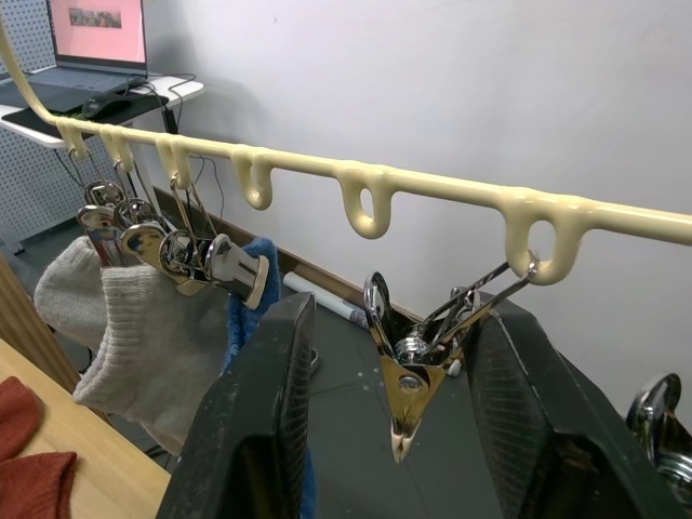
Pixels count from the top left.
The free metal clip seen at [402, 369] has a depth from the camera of 9.5 cm.
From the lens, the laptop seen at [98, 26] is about 109.9 cm away.
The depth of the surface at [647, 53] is 62.7 cm.
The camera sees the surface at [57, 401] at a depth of 32.5 cm.
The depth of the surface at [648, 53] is 62.7 cm.
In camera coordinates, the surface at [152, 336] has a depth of 17.6 cm.
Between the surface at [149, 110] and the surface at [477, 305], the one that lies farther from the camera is the surface at [149, 110].
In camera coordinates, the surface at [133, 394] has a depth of 18.9 cm.
